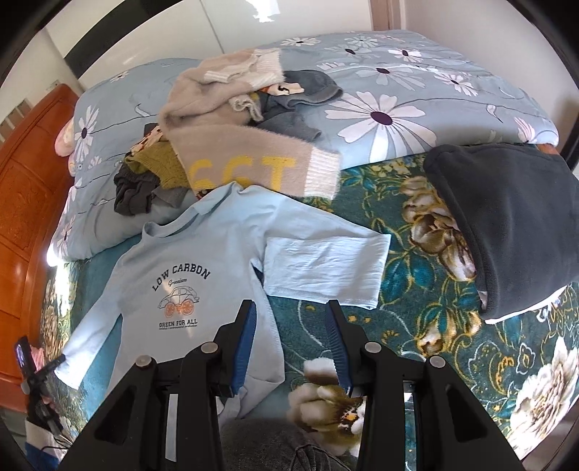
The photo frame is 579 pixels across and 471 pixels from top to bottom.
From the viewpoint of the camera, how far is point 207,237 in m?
0.375

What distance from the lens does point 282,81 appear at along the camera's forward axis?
351 mm

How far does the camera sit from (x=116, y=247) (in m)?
0.466

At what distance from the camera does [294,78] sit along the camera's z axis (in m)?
0.423

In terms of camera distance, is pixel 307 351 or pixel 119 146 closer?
pixel 307 351

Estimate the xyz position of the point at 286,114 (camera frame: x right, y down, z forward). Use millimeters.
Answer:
(-3, -246, 356)

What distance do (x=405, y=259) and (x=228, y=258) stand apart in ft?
0.880

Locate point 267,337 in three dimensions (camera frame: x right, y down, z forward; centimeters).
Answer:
(-2.8, 11.8, 28.0)

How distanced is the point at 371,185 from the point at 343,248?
12.6cm

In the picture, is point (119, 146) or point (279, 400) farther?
point (119, 146)

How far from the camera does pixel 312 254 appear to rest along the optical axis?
31.8 centimetres

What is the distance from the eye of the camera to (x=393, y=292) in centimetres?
26.6

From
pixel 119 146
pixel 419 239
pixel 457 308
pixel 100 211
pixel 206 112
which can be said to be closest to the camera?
pixel 457 308

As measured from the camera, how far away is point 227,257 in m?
0.350

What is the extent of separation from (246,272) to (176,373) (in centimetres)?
25.9

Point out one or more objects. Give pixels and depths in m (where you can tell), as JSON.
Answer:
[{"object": "floral duvet", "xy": [398, 94], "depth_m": 0.359}, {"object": "light blue long-sleeved shirt", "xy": [202, 268], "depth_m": 0.355}, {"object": "teal floral bedspread", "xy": [416, 308], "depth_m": 0.248}, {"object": "dark folded garment", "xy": [506, 221]}]

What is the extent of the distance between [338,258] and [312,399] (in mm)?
193

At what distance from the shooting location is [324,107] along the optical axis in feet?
1.272
